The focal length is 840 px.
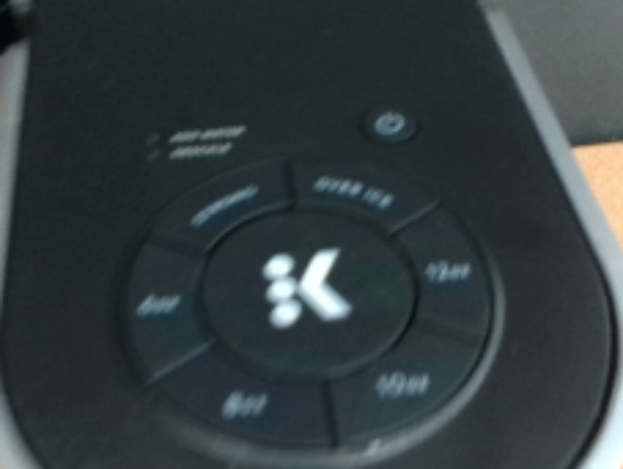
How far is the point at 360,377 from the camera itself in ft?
0.458

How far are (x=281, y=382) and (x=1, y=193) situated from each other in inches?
2.86

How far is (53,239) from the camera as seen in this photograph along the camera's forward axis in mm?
162

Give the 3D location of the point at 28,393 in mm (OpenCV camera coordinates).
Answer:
(-47, 26, 140)

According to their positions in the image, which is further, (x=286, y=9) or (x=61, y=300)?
(x=286, y=9)

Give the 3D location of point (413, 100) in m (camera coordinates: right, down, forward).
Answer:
(0.022, -0.030, 0.186)

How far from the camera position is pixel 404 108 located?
0.184 metres

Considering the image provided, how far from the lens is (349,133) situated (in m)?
0.179

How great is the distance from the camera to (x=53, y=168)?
0.174 m

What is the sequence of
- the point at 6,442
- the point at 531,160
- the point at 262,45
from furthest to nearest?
the point at 262,45 → the point at 531,160 → the point at 6,442

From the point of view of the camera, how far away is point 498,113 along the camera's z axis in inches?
7.18

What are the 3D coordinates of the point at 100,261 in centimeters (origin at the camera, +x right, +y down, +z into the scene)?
(-3.9, 0.5, 15.8)

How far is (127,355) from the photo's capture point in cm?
14.4

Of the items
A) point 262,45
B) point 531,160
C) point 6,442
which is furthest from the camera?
point 262,45

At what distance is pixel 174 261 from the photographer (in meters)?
0.156

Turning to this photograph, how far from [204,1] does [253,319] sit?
9.7 cm

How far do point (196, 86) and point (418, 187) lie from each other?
57mm

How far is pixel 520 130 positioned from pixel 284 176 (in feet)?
0.171

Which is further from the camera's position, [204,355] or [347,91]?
[347,91]

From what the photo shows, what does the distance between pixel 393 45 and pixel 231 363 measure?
93 millimetres

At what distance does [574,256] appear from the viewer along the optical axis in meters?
0.157

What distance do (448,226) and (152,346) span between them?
0.060 m

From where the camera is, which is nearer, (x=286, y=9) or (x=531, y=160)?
(x=531, y=160)
